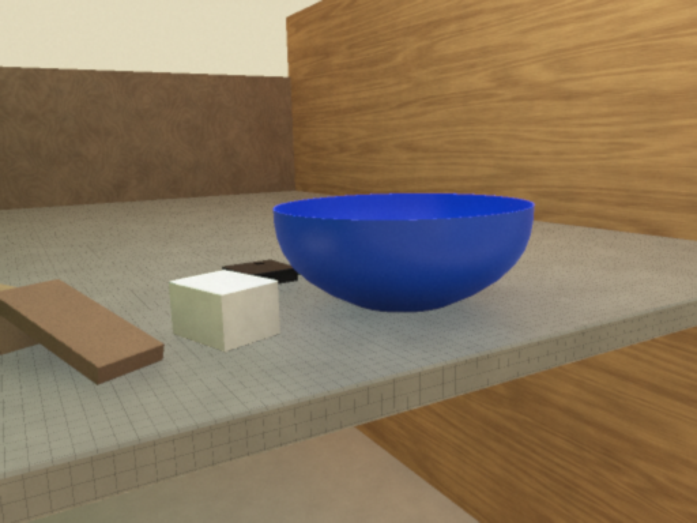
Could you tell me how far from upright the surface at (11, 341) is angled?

Around 0 deg

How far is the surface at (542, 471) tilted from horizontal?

Around 90 deg

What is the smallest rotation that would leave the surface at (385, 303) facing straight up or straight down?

Around 32 deg

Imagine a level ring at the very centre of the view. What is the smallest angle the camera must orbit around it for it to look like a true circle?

Around 79 deg

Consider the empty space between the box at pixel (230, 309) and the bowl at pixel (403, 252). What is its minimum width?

Around 0.038 m

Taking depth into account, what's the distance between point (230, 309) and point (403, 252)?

Around 0.143 m

